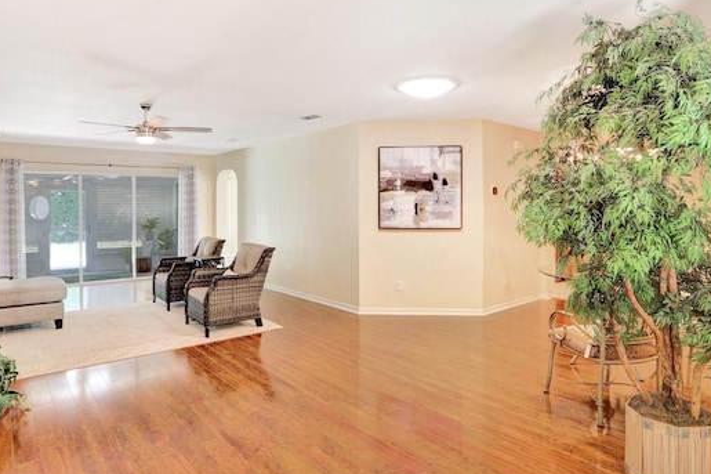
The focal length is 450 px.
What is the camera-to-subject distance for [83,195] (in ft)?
27.9

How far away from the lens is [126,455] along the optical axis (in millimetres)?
2577

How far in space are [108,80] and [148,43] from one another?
1.17 meters

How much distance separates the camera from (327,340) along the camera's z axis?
15.9ft

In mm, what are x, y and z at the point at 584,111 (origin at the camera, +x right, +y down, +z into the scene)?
(1099, -603, 2172)

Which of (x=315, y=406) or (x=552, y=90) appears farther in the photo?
(x=315, y=406)

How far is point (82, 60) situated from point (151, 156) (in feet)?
19.6

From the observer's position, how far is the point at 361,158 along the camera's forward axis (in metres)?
6.06

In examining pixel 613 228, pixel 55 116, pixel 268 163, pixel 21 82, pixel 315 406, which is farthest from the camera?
pixel 268 163

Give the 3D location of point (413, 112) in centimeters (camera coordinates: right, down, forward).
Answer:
(70, -151, 547)

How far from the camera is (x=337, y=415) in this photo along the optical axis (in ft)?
10.1

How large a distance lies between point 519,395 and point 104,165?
8.39 m

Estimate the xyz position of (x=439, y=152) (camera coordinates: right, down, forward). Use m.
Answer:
(1.10, -1.10, 5.89)

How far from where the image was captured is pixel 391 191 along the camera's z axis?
5.99 m

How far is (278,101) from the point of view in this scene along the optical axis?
492 centimetres

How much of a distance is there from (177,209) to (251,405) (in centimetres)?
728

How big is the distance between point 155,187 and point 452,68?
24.5 ft

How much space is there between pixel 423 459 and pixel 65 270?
27.6 ft

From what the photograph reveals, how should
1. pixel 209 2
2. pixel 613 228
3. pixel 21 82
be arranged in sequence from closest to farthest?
pixel 613 228 < pixel 209 2 < pixel 21 82

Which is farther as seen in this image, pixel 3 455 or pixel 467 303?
pixel 467 303

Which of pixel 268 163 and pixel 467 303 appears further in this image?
pixel 268 163

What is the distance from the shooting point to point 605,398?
3.34 meters

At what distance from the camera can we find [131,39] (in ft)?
10.1
